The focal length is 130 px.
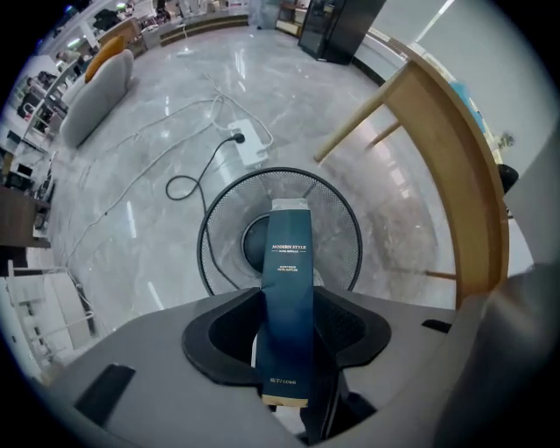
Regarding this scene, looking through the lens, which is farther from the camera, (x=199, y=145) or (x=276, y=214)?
(x=199, y=145)

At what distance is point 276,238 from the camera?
11.1 cm

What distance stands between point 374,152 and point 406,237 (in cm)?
46.5

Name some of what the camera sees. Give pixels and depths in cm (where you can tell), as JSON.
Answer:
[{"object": "table leg", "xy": [358, 122], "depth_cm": 28.8}, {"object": "tall dark blue carton", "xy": [289, 290], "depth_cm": 9.7}, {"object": "round black wire-mesh trash bin", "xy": [349, 229]}]

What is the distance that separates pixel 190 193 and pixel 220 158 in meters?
0.17

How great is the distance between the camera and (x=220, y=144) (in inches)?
16.30

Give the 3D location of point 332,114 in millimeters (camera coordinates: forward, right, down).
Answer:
(560, 252, -574)

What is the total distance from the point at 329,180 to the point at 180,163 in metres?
0.59

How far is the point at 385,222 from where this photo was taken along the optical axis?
509 mm

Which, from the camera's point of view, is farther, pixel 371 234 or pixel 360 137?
pixel 360 137

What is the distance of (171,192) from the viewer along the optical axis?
15.47 inches

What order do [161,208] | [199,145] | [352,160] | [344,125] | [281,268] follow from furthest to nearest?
[352,160] → [199,145] → [161,208] → [344,125] → [281,268]

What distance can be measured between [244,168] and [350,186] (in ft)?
1.38

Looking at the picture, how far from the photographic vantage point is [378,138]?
0.53 m

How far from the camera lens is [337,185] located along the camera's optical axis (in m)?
0.49

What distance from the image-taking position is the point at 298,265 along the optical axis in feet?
0.34

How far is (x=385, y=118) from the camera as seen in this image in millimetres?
657

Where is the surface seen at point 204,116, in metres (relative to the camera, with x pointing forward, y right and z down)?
(0.449, -0.361, -0.481)
